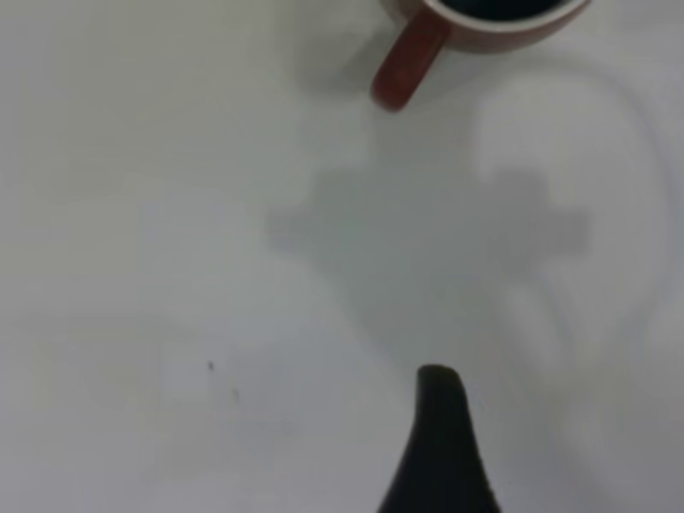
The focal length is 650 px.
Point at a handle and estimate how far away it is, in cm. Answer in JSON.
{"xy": [414, 52], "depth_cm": 25.4}
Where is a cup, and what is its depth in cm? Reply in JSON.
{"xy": [471, 26], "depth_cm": 22.7}
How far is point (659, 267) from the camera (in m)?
0.328
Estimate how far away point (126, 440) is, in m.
0.395
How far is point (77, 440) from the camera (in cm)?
39.9
